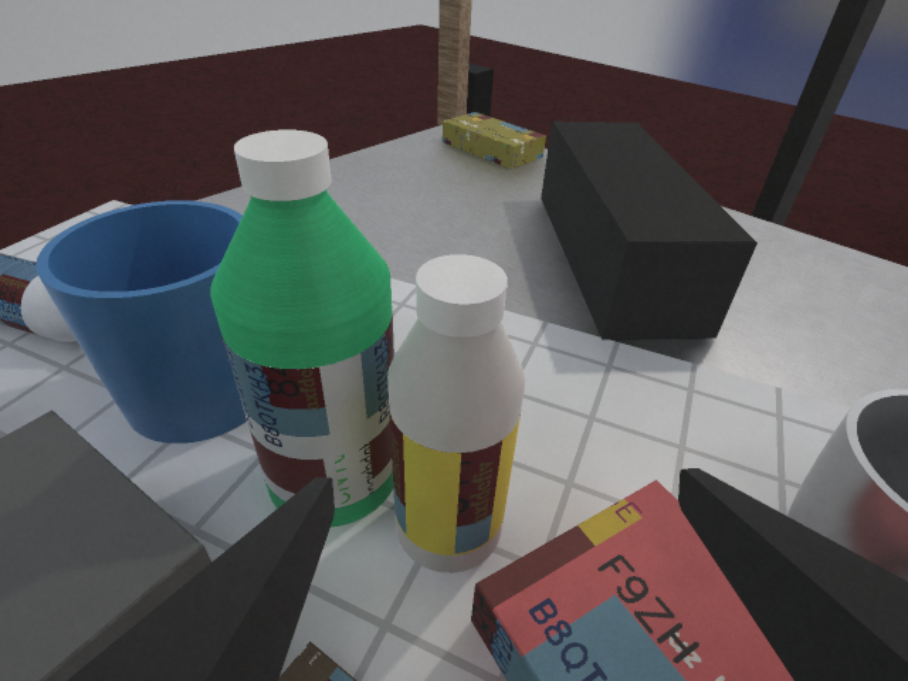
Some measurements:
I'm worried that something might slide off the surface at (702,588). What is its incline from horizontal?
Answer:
Approx. 0°
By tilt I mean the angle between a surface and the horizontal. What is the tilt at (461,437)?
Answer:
Approx. 90°
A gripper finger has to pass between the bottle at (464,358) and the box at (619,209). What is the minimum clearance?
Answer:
Approx. 15.5 centimetres
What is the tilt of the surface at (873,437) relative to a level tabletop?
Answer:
Approx. 89°
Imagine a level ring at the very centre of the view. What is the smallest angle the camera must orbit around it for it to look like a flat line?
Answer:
Approx. 39°
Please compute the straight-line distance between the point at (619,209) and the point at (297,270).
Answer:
Approx. 25.6 centimetres
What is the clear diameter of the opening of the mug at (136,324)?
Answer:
Approx. 8.7 centimetres
